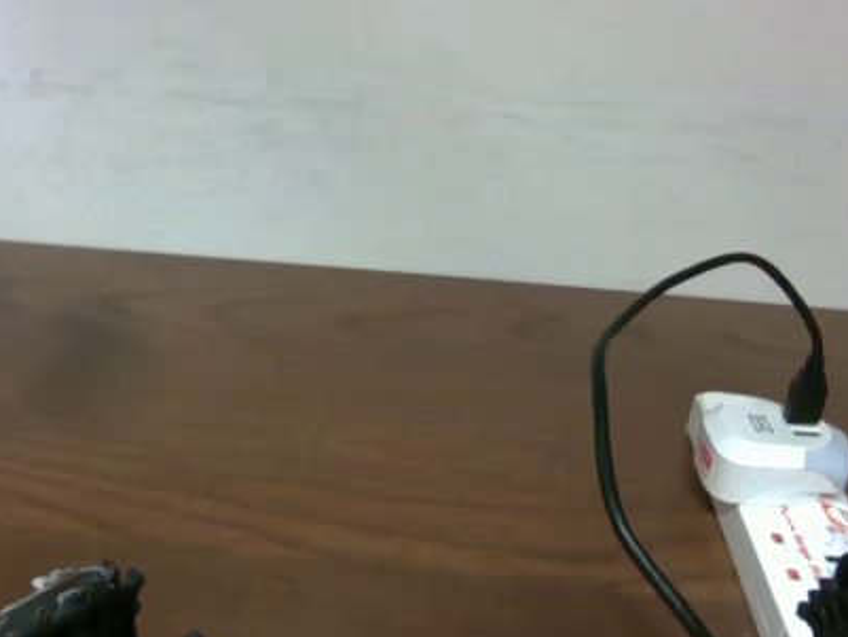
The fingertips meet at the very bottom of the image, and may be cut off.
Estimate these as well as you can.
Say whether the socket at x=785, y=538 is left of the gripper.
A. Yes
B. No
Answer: B. No
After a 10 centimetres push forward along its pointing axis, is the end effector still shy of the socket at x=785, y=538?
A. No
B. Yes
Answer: B. Yes
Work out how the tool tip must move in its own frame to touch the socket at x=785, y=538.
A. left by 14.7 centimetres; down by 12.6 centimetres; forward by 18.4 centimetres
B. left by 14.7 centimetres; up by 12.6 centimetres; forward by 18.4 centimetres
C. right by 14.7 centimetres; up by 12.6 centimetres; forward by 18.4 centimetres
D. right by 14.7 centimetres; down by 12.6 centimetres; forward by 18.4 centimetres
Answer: D. right by 14.7 centimetres; down by 12.6 centimetres; forward by 18.4 centimetres
